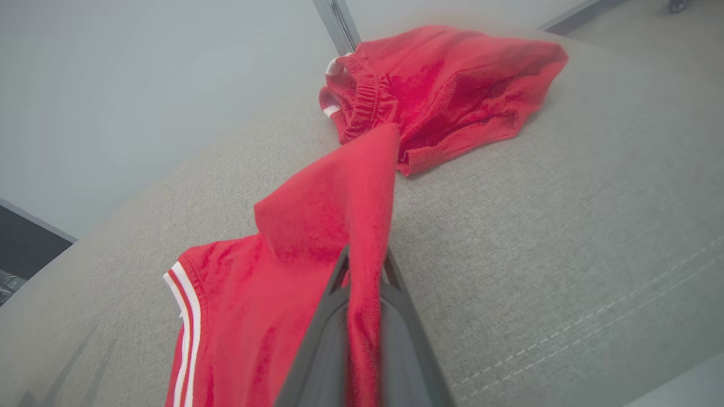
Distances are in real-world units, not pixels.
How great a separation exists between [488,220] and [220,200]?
27.2 centimetres

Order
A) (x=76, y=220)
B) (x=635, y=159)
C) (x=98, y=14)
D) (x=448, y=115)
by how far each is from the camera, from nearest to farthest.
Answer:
(x=635, y=159)
(x=448, y=115)
(x=98, y=14)
(x=76, y=220)

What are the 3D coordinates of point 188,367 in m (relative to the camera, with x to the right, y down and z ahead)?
(-0.110, 0.105, 0.174)

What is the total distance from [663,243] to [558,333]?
6.3 cm

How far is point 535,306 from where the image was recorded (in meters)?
0.127

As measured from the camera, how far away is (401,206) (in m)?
0.200

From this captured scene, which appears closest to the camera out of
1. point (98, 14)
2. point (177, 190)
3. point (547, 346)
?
point (547, 346)

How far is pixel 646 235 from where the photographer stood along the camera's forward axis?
0.124 meters

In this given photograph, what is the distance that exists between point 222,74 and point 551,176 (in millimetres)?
709

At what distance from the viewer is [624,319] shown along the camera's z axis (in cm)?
11.1

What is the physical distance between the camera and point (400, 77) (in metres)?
0.221

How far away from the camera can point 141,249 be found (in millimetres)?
313

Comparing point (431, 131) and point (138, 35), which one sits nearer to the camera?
point (431, 131)

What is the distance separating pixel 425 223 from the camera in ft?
0.600

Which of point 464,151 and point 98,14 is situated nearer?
point 464,151

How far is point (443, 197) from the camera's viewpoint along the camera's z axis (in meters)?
0.188

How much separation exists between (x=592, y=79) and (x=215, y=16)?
68.4 cm

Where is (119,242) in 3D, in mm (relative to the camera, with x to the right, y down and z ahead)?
(-320, 54, 361)

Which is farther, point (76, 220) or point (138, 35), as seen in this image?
point (76, 220)

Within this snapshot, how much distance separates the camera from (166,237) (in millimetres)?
307

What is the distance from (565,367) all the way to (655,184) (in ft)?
0.339

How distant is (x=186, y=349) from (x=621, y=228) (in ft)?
0.856

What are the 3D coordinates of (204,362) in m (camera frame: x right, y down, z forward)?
(-0.096, 0.098, 0.167)
